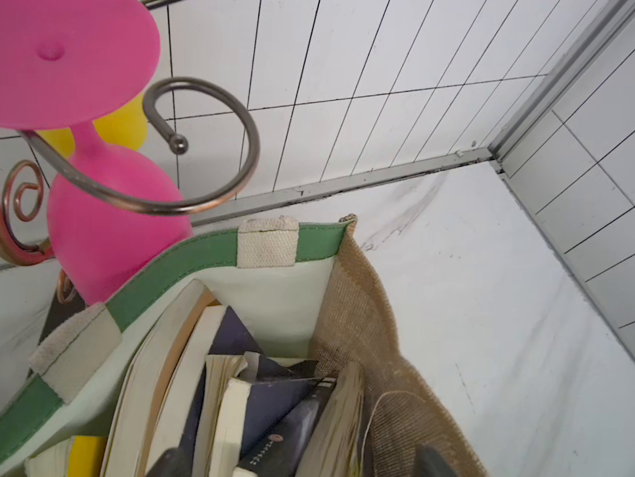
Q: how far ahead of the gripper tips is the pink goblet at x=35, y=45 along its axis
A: about 0.083 metres
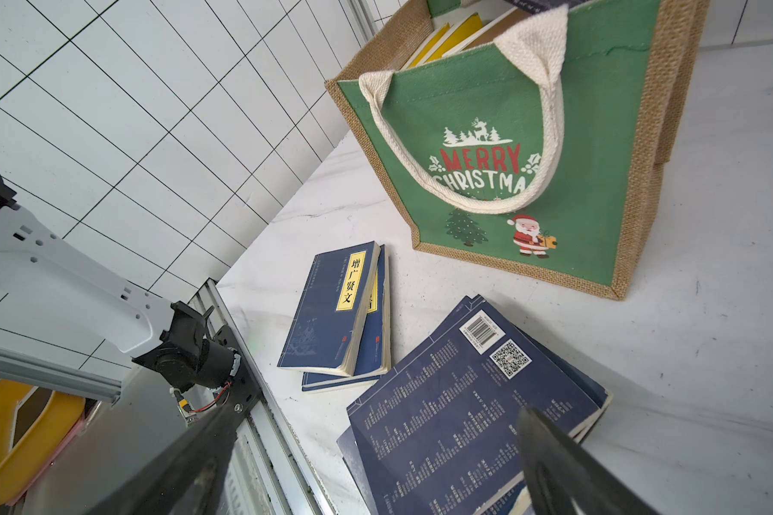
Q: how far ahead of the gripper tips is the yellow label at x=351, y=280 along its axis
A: about 0.305 metres
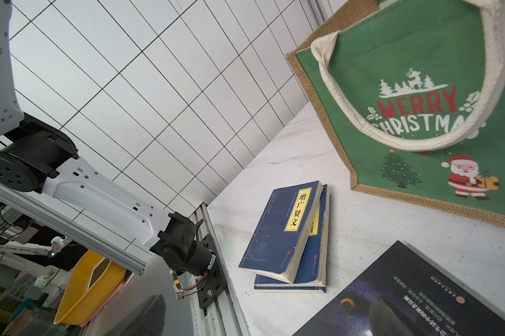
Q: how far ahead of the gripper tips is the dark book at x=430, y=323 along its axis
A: about 0.071 metres
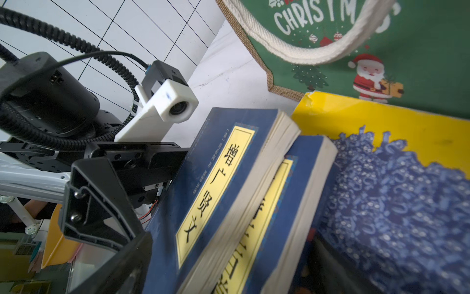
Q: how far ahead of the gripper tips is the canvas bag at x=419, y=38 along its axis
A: about 0.064 metres
